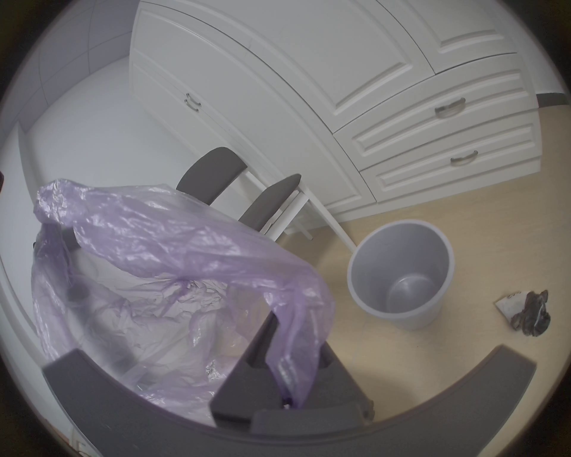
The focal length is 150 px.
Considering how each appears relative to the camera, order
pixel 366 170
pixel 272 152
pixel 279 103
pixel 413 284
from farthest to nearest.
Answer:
pixel 272 152 → pixel 366 170 → pixel 279 103 → pixel 413 284

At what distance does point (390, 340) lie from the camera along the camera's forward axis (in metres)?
0.334

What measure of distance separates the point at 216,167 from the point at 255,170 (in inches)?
8.67

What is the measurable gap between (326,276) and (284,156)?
59.8cm

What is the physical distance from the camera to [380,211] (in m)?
0.680

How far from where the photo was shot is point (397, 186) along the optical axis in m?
0.532

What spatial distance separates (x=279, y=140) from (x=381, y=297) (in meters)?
0.711

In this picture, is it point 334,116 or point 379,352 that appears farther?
point 334,116

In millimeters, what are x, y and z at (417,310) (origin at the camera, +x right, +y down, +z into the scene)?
(213, 130, 181)

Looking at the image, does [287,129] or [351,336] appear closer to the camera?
[351,336]

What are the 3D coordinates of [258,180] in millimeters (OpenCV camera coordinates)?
(-159, -291, 892)

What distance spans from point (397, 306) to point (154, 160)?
156.4 centimetres

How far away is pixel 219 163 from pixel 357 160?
64.8 cm

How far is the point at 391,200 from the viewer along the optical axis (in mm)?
600

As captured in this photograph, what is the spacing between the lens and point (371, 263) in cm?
37.8

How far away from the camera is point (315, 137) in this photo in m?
0.538

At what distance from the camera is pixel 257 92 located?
1.527 ft

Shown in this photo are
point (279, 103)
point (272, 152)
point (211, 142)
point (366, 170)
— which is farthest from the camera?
point (211, 142)

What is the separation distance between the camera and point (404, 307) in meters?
0.369

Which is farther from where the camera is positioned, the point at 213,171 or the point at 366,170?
the point at 213,171

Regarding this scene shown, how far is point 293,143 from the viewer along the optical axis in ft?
1.971

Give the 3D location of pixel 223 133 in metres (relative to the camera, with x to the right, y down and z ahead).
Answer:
(-0.327, -0.505, 0.698)

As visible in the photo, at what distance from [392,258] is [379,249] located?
2.40 inches
